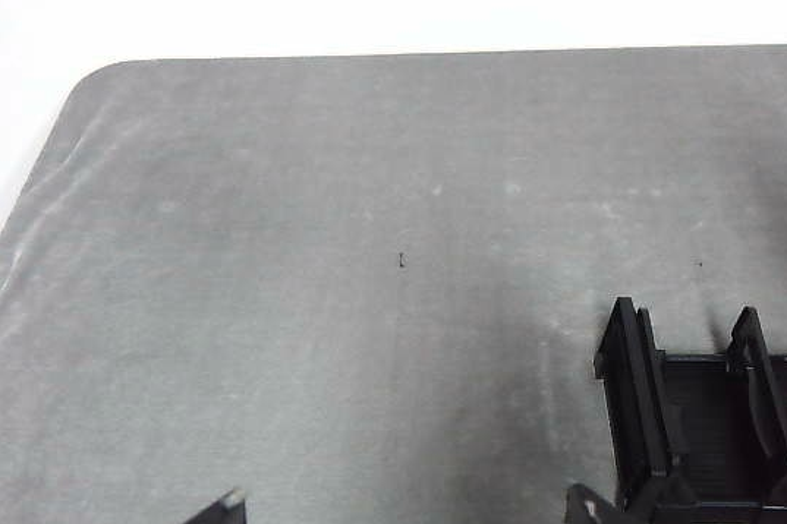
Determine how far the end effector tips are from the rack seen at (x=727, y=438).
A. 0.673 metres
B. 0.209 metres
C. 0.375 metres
C. 0.375 metres
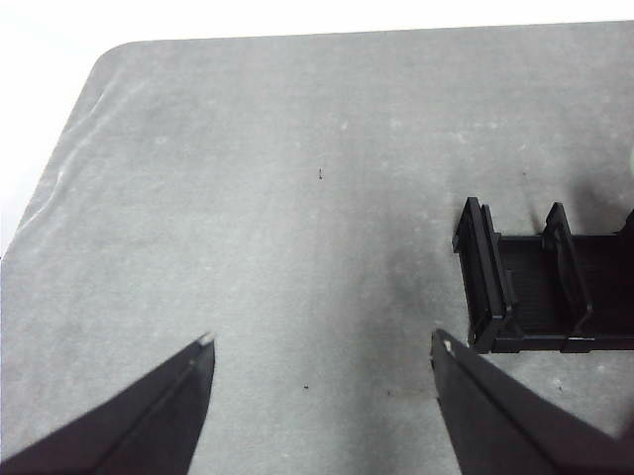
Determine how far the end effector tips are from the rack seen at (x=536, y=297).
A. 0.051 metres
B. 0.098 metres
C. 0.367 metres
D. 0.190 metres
C. 0.367 metres
